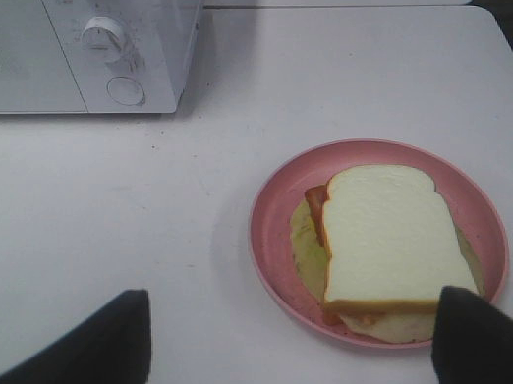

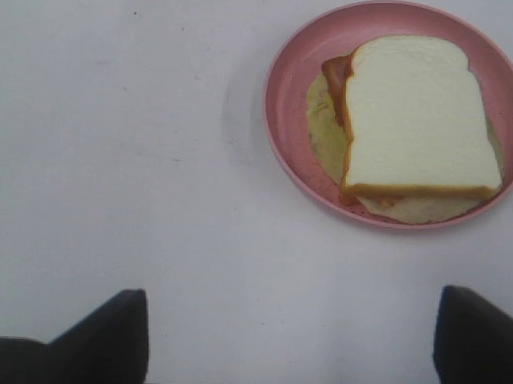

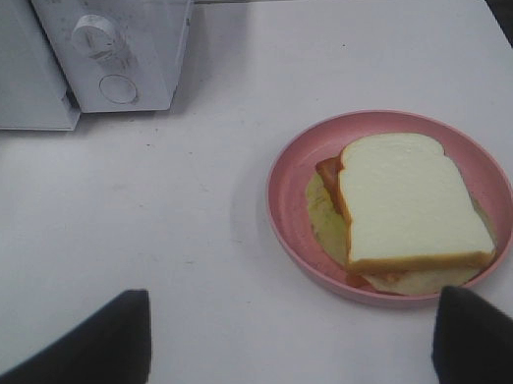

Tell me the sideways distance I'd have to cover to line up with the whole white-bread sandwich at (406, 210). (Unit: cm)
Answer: 9.5 cm to the right.
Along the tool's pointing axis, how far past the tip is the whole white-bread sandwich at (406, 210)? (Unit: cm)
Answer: About 25.2 cm.
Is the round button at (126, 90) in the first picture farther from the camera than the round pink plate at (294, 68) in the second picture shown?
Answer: Yes.
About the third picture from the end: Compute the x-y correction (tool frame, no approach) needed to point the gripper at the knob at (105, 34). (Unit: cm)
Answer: 15.5 cm to the left, 5.0 cm up.
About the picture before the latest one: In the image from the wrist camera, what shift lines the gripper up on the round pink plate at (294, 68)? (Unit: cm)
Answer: 0.8 cm to the right, 2.6 cm up.
